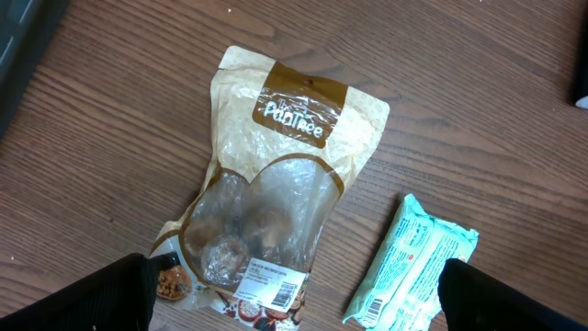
> Rotate the picture 90 degrees anticlockwise: which edge, bottom or top, is the teal packet at (395,304) now closer to?
Top
> Suppose the teal packet at (395,304) were carried across to the other side of the gripper. Would the gripper then be to the left of it, as the camera sees it?
No
